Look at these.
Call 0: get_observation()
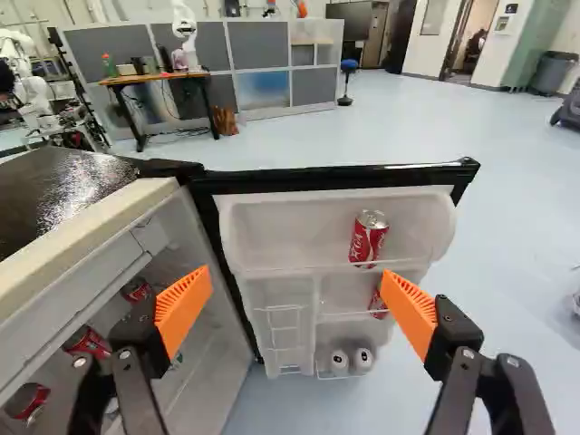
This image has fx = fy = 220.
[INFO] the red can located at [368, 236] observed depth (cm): 37
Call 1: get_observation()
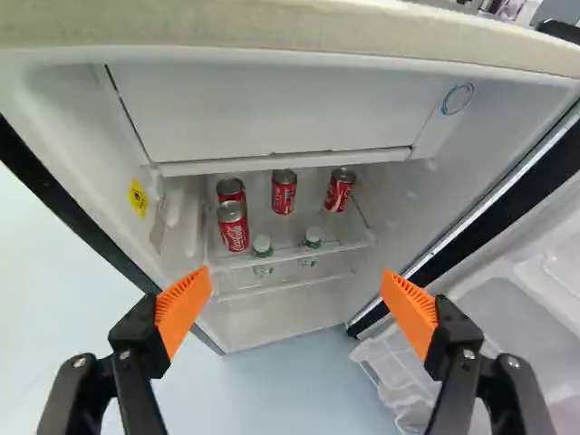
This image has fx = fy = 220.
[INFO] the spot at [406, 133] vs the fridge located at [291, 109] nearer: fridge located at [291, 109]
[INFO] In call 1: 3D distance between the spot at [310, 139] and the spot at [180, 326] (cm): 22
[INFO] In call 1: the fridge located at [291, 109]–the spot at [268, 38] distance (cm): 12
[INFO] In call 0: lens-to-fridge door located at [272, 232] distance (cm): 40
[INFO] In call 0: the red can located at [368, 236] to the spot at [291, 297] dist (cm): 21
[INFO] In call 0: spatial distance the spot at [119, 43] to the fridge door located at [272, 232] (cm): 317
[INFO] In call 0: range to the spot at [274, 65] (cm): 306
